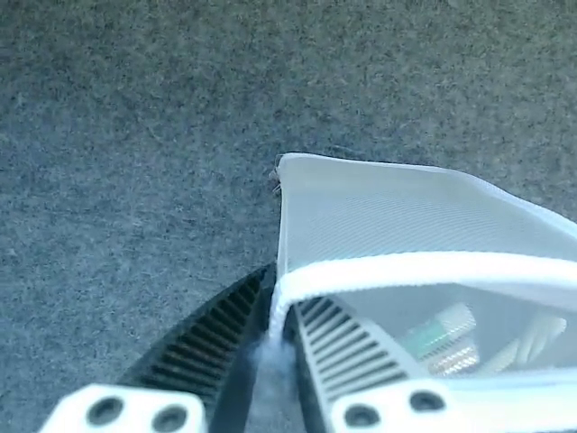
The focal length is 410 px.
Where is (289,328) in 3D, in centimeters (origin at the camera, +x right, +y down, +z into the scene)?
(0.1, 3.1, 11.4)

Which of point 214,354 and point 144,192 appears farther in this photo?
point 144,192

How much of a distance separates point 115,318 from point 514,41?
14.25 inches

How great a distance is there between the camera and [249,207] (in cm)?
30.1

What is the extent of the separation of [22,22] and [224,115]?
0.580 feet

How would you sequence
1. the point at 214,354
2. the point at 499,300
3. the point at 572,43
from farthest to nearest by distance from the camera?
the point at 572,43 > the point at 499,300 > the point at 214,354

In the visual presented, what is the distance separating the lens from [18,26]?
31.5 centimetres

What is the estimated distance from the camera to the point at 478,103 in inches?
12.06

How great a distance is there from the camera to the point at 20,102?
1.019 ft

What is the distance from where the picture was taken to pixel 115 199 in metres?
0.303

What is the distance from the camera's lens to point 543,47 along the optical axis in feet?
1.017

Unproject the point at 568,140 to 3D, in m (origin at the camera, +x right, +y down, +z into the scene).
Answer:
(0.209, -0.058, 0.304)

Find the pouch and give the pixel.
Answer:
(406, 221)

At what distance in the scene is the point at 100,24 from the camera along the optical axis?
31.2 cm

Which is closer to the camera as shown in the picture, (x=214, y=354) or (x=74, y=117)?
(x=214, y=354)

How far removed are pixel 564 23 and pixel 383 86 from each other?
0.494 ft

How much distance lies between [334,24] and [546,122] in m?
0.175

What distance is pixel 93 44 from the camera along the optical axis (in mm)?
312
